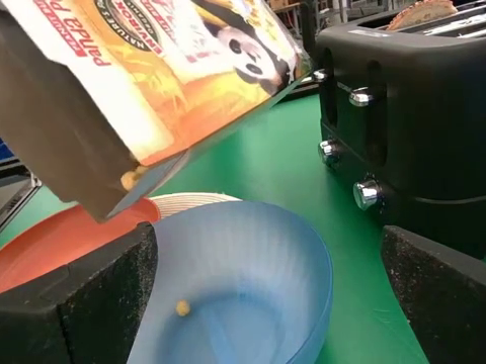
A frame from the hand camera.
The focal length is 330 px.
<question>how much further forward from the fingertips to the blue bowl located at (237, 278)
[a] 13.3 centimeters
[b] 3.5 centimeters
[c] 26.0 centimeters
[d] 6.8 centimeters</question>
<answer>[a] 13.3 centimeters</answer>
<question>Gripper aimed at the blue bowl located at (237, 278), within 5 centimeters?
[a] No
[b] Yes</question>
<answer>[a] No</answer>
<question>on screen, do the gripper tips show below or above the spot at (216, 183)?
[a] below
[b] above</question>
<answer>[a] below</answer>
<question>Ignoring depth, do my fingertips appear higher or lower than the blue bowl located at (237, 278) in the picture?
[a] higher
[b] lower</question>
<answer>[a] higher</answer>
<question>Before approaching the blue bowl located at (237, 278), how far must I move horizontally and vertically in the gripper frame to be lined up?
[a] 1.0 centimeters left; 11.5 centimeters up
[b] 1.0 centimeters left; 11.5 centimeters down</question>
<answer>[b] 1.0 centimeters left; 11.5 centimeters down</answer>
